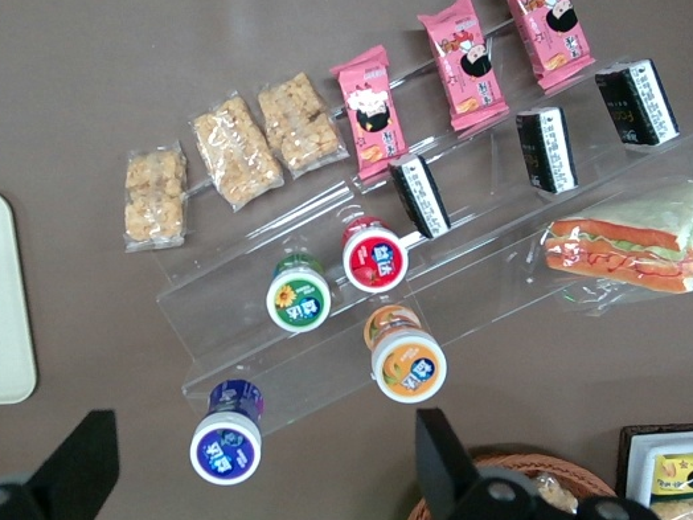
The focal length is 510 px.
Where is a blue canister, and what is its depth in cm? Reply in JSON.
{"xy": [225, 443], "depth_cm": 39.6}
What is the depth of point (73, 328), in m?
0.623
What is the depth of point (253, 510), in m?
0.666
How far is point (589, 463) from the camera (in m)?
0.655
